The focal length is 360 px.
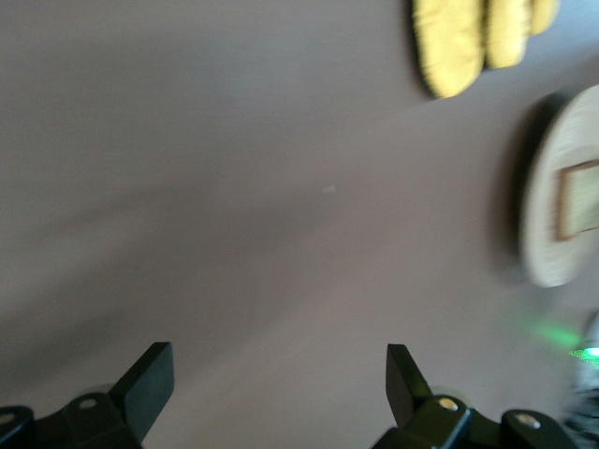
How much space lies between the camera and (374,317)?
39.2 cm

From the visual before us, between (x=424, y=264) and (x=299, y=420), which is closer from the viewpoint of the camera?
(x=299, y=420)

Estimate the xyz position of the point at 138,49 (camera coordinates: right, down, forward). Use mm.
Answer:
(-97, -106, 211)

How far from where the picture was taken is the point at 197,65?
232mm

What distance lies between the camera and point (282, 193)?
29.0 centimetres

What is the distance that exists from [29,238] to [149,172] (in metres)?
0.075

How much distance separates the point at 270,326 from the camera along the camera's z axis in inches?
12.32

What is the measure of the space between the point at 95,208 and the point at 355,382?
0.313 meters

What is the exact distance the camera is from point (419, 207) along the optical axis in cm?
39.5

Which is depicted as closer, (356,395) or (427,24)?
(427,24)

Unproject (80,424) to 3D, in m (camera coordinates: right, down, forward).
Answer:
(-0.060, 0.053, 0.097)

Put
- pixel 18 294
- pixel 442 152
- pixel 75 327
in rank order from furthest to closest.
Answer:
pixel 442 152 → pixel 75 327 → pixel 18 294

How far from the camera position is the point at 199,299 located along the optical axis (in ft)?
0.881

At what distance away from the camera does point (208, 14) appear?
9.02 inches

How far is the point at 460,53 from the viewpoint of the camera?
35.0 cm

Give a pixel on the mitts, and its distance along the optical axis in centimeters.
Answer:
(467, 38), 35.3 centimeters

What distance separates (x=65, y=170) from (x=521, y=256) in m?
0.613

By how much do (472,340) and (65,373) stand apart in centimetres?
51.5
